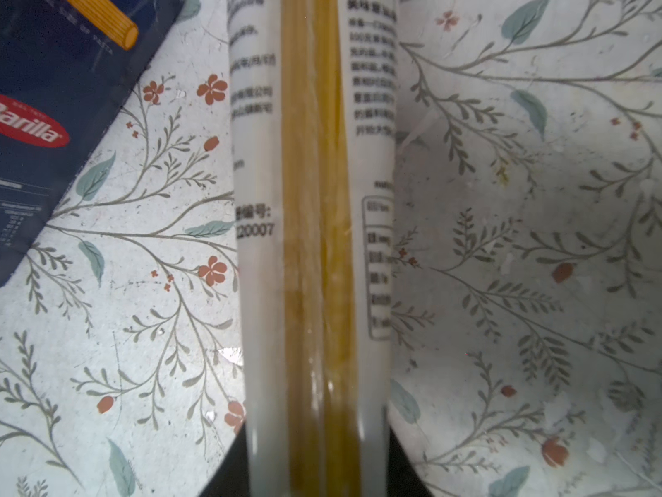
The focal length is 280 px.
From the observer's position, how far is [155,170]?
0.15 metres

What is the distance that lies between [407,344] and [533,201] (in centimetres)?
9.2

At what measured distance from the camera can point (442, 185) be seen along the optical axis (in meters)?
0.15

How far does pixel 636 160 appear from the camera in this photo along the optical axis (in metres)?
0.14

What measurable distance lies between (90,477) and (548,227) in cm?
27.2

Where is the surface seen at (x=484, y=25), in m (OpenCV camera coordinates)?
(0.080, -0.109, 0.148)

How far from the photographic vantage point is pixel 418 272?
14.5 centimetres

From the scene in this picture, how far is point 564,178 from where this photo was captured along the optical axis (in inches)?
5.65

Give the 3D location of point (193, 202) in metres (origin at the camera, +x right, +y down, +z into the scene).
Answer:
(-0.077, -0.024, 0.151)

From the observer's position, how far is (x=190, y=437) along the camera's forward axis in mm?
147

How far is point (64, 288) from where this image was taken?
153mm

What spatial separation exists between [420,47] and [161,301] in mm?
191

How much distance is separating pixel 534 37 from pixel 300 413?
0.639ft

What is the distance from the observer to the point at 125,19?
0.430ft
